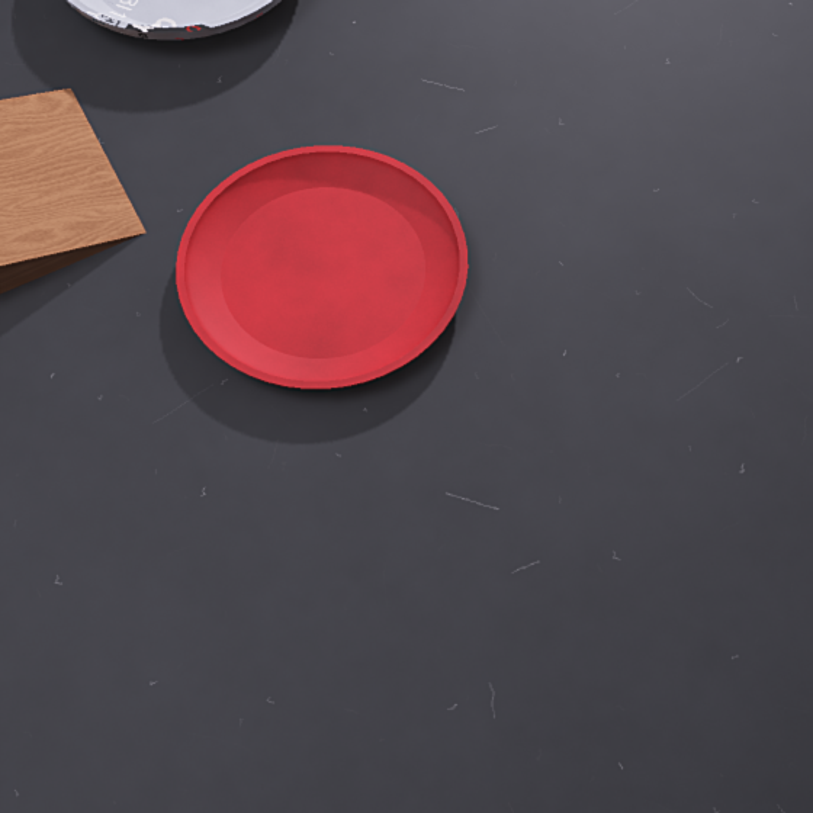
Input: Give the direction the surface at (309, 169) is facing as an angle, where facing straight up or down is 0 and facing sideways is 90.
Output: 23 degrees
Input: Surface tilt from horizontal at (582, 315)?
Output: 0 degrees
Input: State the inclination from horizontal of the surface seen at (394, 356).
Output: 27 degrees
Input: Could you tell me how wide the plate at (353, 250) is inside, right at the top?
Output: 5.4 in
